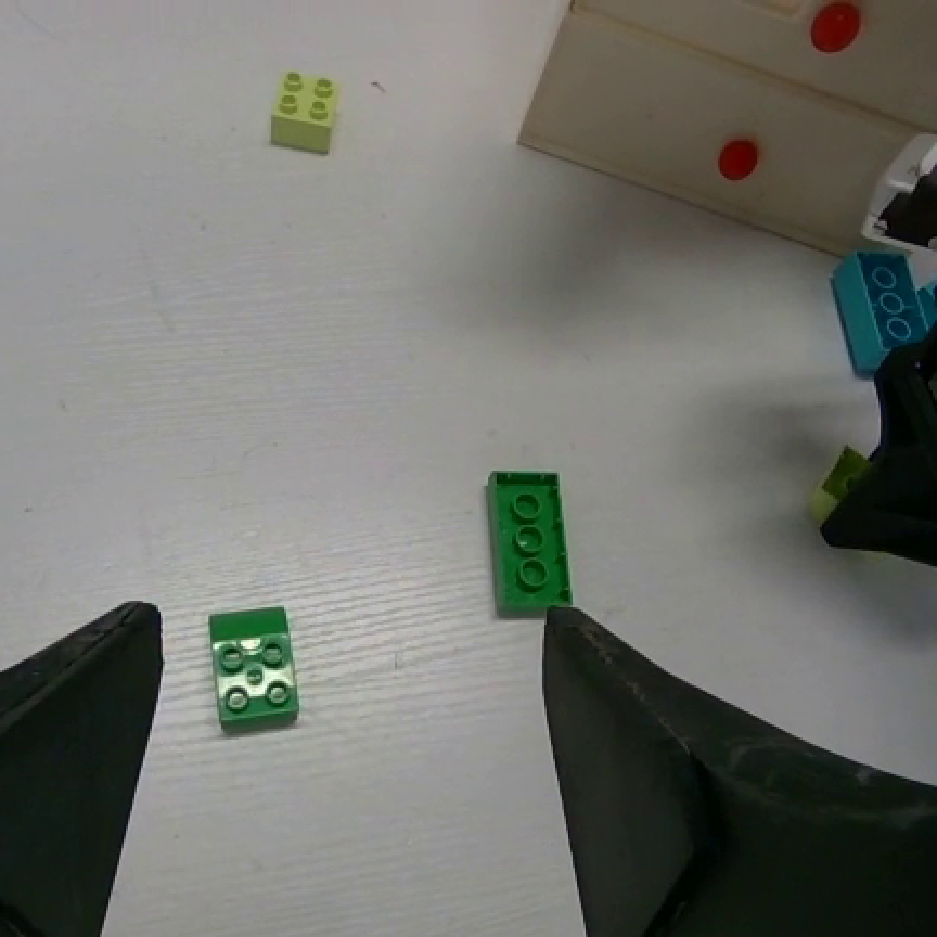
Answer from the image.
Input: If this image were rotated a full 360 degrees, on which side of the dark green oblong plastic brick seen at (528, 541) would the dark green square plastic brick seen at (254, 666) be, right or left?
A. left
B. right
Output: A
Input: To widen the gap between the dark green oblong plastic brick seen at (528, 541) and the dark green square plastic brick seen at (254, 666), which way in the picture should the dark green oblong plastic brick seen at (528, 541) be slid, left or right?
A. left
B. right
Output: B
